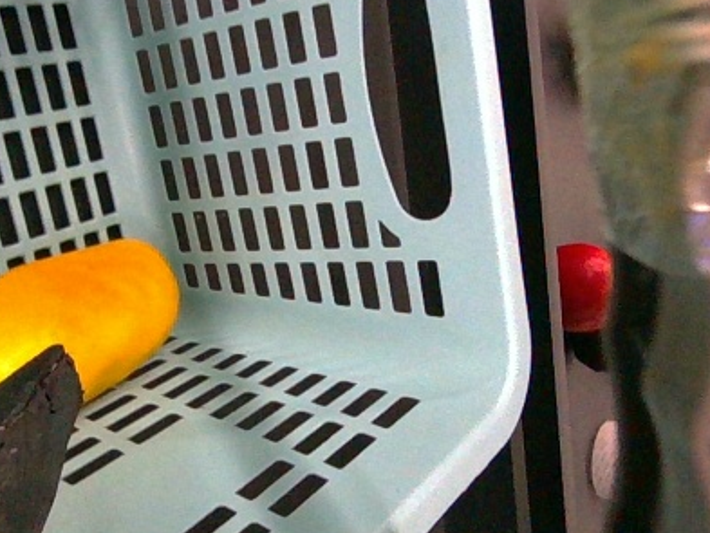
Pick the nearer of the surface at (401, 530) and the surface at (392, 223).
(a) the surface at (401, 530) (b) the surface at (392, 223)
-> a
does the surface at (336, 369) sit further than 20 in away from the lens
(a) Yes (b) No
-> b
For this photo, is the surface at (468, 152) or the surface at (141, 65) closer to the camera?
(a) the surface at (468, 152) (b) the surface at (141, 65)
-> a
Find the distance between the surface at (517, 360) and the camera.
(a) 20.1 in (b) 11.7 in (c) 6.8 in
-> b
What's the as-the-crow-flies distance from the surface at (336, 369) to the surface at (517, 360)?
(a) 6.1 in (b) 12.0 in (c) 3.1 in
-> c
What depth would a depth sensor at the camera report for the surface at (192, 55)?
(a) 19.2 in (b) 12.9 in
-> b
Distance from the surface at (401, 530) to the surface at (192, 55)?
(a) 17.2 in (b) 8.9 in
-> b
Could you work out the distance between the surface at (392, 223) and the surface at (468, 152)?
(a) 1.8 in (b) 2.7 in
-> a
